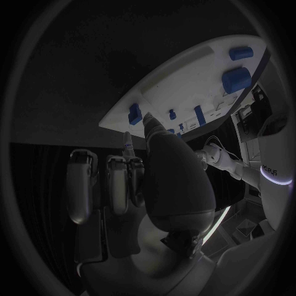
Query: With the board near 184,79 as zero, what's the depth of the spot at pixel 129,111?
Result: 6.1 centimetres
Query: How far back from the lens is the spot at pixel 109,92?
Result: 11.0 centimetres
Query: How much distance separates the camera from the spot at pixel 160,57?
Result: 8.0 centimetres
Query: Give me the range from the camera to the spot at pixel 116,65.
Result: 7.8 centimetres
Query: Please tell me whether the spot at pixel 94,99 or the spot at pixel 96,76 is farther from the camera.
Result: the spot at pixel 94,99
Query: Please give distance of the spot at pixel 96,76 from the board near 184,79.
Result: 11.7 centimetres
